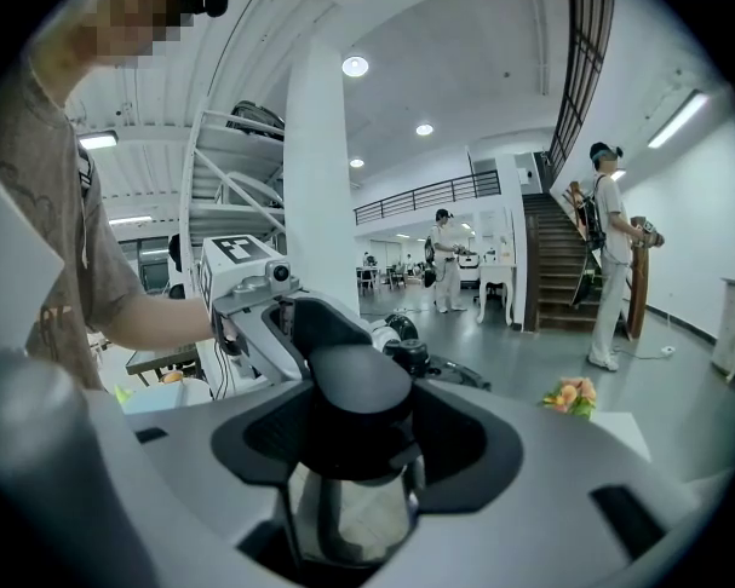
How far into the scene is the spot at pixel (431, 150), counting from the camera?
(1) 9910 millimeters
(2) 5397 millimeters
2
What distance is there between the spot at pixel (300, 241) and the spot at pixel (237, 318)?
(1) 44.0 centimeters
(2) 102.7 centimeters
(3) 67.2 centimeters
3
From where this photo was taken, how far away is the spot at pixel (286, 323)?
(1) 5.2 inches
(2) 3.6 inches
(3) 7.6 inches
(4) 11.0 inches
3
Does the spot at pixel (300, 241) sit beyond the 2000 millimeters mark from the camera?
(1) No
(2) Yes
1
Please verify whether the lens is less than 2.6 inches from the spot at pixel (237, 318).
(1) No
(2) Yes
1
